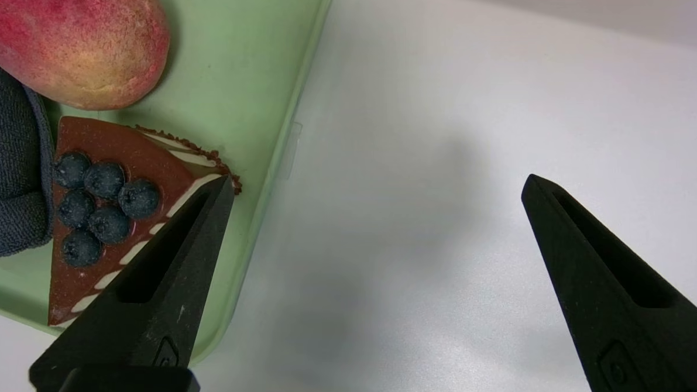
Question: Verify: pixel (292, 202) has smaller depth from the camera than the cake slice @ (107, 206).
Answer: No.

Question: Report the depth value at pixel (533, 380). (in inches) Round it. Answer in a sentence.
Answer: The camera sees pixel (533, 380) at a depth of 7 in.

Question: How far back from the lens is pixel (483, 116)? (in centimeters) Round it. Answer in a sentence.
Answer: Pixel (483, 116) sits 19 cm from the camera.

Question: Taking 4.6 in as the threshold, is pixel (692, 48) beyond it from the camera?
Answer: Yes.

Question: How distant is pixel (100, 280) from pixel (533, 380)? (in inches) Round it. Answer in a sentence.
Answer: Pixel (100, 280) lies at a distance from pixel (533, 380) of about 8 in.

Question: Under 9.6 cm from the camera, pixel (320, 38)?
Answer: No.

